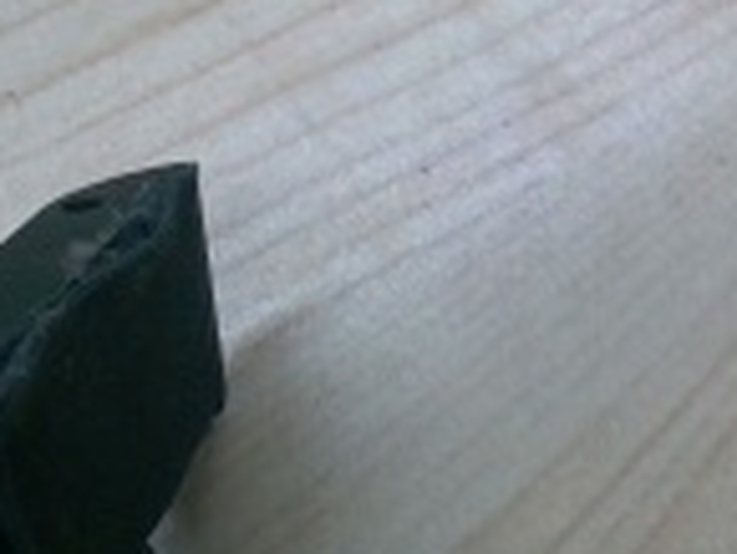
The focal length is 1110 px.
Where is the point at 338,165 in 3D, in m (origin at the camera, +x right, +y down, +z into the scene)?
(-0.003, -0.011, 0.113)

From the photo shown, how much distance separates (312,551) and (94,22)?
62 mm

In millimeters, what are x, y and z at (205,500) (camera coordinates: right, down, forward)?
(-14, 20, 101)

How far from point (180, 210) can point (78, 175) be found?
0.033 meters

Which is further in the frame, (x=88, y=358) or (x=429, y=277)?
(x=429, y=277)

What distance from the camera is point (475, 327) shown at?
0.340 ft

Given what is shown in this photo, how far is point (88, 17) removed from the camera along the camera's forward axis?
125mm

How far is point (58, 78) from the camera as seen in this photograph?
12.2cm

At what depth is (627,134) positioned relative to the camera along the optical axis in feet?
0.358

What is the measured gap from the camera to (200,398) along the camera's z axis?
9.2 centimetres

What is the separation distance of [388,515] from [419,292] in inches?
0.84

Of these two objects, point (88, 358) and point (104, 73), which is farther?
point (104, 73)

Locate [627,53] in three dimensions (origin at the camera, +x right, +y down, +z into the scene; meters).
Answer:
(0.027, -0.024, 0.113)

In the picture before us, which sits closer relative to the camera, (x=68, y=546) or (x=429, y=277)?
(x=68, y=546)

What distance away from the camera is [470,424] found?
100 mm

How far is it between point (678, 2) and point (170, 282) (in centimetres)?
6.3

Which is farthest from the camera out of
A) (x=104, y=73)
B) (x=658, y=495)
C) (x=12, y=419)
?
(x=104, y=73)

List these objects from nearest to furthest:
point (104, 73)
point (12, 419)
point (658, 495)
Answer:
1. point (12, 419)
2. point (658, 495)
3. point (104, 73)

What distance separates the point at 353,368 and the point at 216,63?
38 millimetres

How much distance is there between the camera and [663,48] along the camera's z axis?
0.113 meters

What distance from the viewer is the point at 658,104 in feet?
0.361

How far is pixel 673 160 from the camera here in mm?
107
